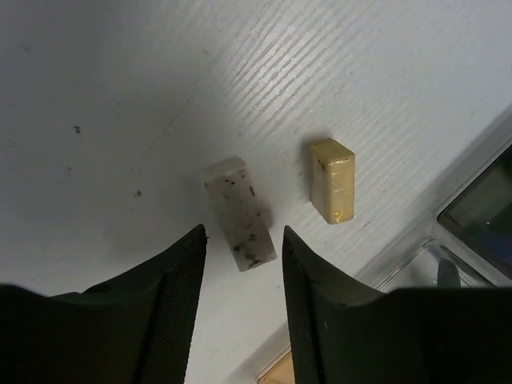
jaw tip to the tan block at (x=333, y=181) distance (millimetres) ... 48
end effector tip to the grey block at (x=240, y=212) distance (millimetres) ... 14
